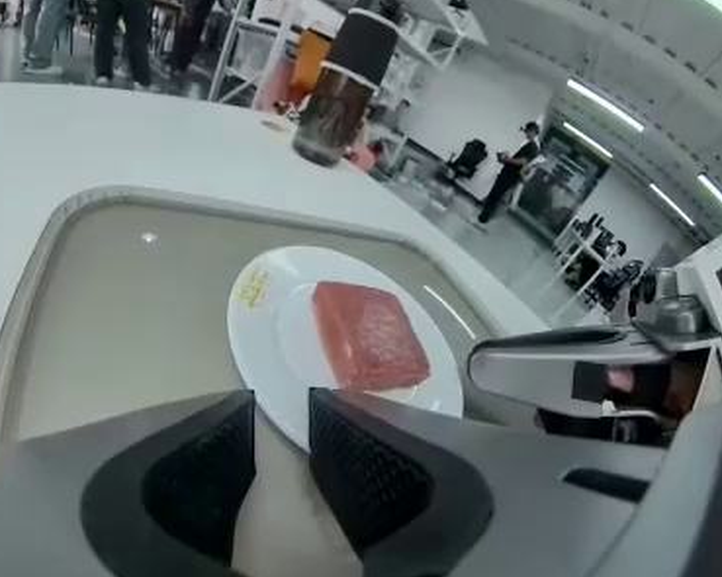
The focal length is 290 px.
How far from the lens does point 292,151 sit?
1.330 ft

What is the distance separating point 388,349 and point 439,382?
4.0cm

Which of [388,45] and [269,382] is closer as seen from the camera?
[269,382]

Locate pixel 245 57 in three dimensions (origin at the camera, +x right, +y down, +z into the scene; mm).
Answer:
(-707, -1557, 1523)

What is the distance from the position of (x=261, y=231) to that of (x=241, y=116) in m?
0.36

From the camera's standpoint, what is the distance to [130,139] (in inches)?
8.35

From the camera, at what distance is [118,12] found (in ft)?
3.15

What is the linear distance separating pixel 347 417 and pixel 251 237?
15.7cm

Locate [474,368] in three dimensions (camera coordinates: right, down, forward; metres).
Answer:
(0.066, 0.047, 0.175)

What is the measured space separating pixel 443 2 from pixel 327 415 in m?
3.82

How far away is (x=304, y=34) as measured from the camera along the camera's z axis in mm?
1274

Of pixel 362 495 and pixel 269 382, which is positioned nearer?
pixel 362 495

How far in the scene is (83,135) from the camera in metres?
0.18

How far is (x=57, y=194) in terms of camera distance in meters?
0.12

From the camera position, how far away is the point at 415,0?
75.24 inches

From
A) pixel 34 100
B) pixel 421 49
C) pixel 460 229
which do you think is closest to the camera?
pixel 34 100

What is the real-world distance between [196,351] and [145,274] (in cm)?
5.3

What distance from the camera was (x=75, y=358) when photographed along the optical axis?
0.277ft

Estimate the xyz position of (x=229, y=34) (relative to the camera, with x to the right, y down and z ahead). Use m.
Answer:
(-0.770, -1.658, 1.371)

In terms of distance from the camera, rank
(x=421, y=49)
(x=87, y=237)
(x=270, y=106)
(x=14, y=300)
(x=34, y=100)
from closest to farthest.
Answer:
(x=14, y=300), (x=87, y=237), (x=34, y=100), (x=270, y=106), (x=421, y=49)

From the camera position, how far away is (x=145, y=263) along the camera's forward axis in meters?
0.14

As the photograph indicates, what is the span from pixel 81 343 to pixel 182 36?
3.23 metres

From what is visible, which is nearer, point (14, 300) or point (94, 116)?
point (14, 300)
